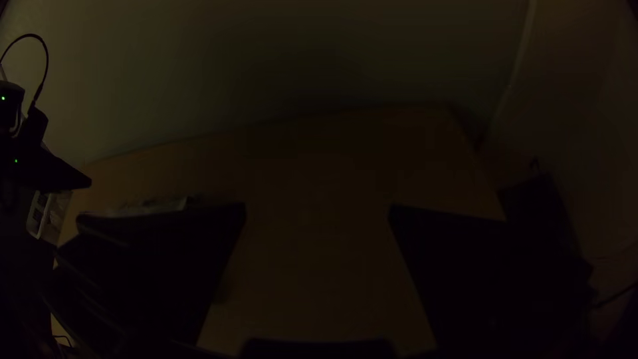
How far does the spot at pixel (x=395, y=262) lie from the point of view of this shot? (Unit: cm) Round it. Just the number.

27

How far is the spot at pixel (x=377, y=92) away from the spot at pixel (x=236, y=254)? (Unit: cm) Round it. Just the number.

42

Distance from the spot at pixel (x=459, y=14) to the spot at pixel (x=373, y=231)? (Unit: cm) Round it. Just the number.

44

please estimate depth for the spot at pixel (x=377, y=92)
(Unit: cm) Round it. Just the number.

48

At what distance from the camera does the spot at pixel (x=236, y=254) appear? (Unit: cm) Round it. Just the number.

31

